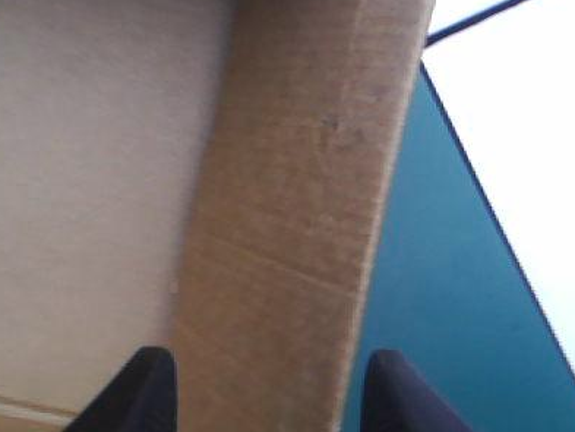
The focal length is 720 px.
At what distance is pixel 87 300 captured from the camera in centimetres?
27.8

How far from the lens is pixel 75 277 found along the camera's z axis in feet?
0.908

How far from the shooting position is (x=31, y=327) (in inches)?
10.85

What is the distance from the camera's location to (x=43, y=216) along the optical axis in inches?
10.83

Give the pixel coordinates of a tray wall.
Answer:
[306, 246]

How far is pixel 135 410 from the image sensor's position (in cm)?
9.4

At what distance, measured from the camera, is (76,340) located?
27.8 cm

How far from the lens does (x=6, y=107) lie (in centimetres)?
27.2
